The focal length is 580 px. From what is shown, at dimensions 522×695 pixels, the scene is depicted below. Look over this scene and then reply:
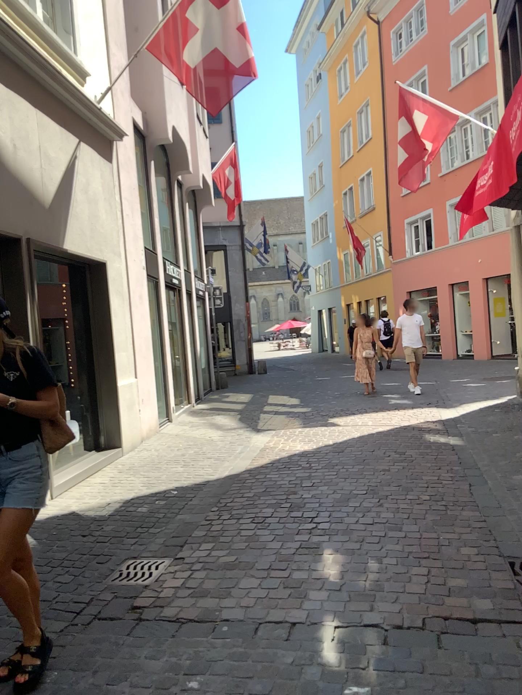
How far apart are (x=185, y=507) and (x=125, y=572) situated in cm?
123

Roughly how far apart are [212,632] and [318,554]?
3.29ft

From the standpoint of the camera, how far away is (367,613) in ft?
9.07

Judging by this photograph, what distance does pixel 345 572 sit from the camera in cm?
324

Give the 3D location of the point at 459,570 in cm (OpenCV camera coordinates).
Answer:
(111, 126, 324)

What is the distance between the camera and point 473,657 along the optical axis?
7.78 ft

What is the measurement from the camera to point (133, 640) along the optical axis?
2.71 meters

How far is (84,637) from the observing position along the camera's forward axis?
2799 millimetres

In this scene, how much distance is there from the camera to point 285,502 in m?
4.59

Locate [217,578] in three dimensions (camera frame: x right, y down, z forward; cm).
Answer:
(-26, 134, 331)

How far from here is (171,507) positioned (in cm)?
472

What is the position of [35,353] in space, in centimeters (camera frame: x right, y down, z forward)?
(-101, 3, 258)

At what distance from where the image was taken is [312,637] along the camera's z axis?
2.58 meters

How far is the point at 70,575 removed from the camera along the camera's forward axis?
3506 millimetres
